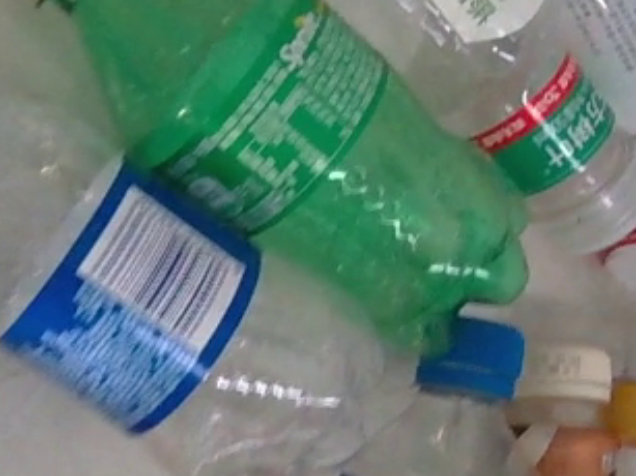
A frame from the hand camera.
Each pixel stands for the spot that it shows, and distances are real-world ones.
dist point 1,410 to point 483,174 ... 14.5 centimeters
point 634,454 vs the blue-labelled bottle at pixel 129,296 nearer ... The blue-labelled bottle at pixel 129,296
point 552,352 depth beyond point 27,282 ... 10.9 centimeters
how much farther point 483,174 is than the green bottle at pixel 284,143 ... 3.6 centimeters
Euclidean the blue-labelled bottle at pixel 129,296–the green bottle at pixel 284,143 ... 5.1 centimeters
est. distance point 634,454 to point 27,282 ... 22.5 centimeters
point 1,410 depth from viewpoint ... 20.7 centimeters
